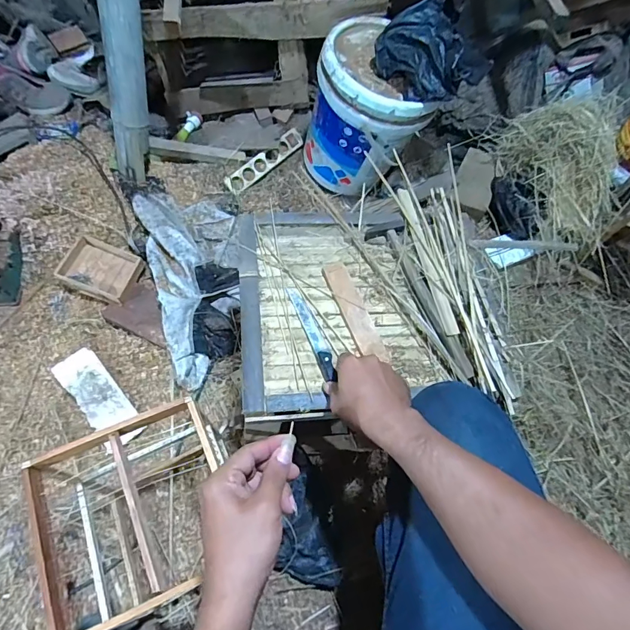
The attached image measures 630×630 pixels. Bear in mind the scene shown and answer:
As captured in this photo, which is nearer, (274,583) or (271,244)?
(271,244)

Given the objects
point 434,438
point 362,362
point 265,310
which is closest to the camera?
point 434,438

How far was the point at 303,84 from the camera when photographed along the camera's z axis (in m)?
1.236

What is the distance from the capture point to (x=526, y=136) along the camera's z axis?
3.838 feet

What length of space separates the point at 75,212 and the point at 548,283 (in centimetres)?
123.0

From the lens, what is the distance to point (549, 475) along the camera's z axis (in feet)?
2.936

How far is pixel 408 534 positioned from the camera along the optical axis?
45.8cm

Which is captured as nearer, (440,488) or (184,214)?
(440,488)

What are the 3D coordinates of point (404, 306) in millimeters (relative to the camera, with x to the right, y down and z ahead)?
(138, -14, 647)

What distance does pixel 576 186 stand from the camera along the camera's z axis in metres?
1.092

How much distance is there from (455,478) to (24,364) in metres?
0.933

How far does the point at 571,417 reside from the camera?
92.2 cm

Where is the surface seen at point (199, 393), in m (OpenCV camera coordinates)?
(-0.252, 0.171, 0.915)

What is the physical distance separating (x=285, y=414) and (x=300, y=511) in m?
0.268

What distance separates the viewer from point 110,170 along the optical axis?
1093 millimetres

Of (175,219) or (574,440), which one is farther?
(175,219)

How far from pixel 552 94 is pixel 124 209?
4.261ft

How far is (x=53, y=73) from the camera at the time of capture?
122.7 centimetres

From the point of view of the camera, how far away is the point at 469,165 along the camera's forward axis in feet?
4.125

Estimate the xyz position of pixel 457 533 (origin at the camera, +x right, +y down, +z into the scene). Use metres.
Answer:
(0.127, 0.194, 0.378)

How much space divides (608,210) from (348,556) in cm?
101.7

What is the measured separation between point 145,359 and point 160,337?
2.29 inches

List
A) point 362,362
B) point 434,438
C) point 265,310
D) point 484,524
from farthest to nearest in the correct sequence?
point 265,310 > point 362,362 > point 434,438 > point 484,524
